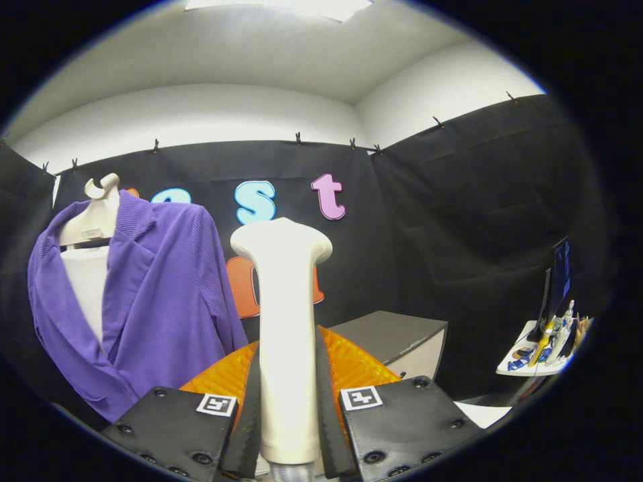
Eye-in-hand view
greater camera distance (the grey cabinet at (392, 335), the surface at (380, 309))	surface at (380, 309)
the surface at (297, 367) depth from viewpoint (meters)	0.094
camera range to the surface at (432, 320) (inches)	25.7
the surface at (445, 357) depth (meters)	1.053
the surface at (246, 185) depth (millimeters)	1026
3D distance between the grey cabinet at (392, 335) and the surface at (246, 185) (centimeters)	98.7
